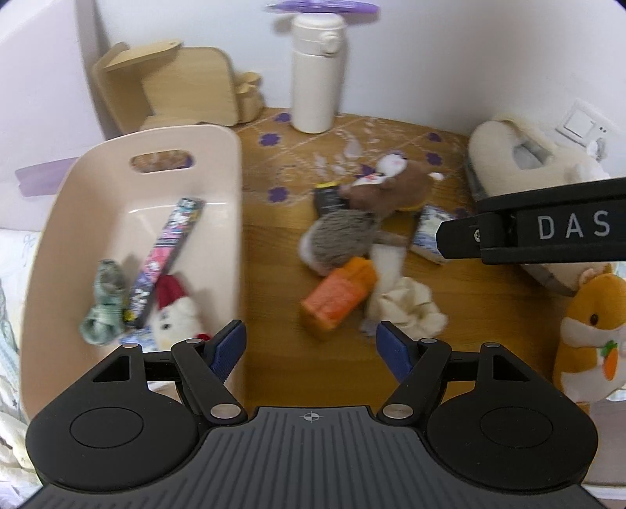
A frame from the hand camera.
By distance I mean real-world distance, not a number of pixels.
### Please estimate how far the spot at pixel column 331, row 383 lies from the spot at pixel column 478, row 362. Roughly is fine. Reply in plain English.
Best guess: 209 millimeters.

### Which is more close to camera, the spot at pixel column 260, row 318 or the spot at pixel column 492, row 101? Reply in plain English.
Going with the spot at pixel column 260, row 318.

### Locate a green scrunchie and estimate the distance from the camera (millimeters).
column 104, row 305, 227 millimeters

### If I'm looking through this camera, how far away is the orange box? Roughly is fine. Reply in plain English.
The orange box sits about 250 millimeters away.

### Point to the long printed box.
column 168, row 255

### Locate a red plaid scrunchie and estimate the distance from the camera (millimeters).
The camera can't see the red plaid scrunchie from here.

